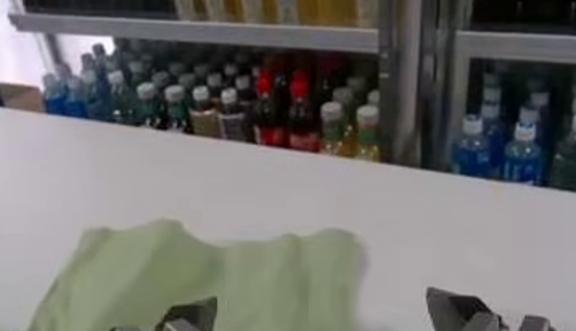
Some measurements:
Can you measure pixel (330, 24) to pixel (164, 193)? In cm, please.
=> 61.8 cm or so.
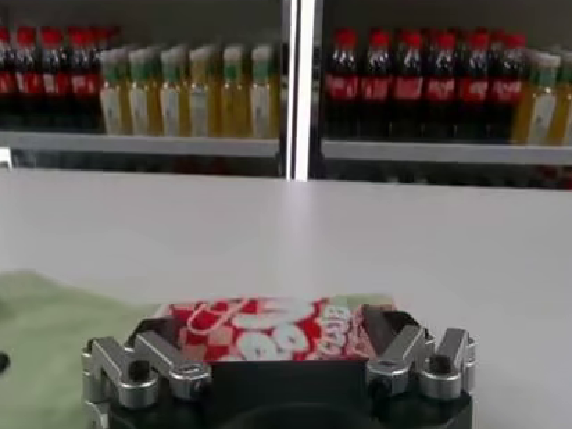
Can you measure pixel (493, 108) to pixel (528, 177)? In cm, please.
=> 30.5 cm or so.
